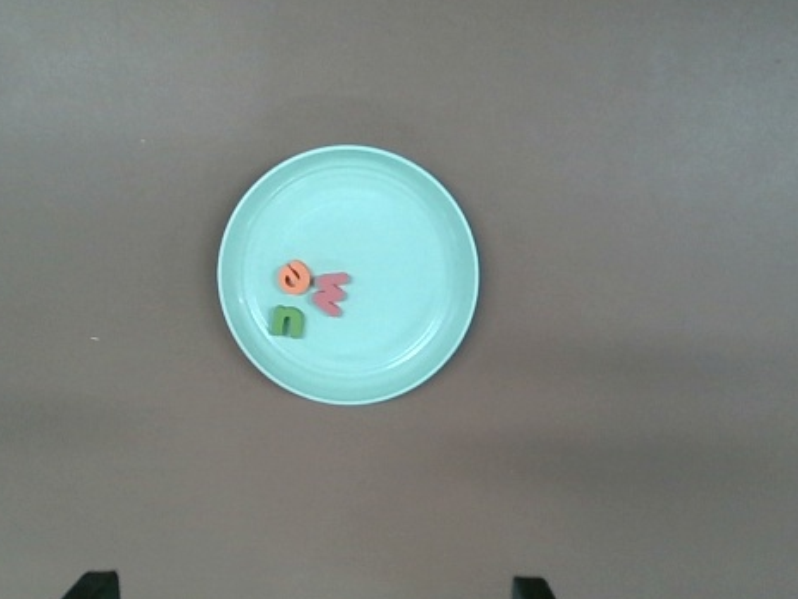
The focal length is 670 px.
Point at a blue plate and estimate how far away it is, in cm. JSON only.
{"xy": [344, 209], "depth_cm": 51.2}
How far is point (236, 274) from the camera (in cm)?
51.6
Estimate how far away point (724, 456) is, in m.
0.565
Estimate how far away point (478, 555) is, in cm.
58.9
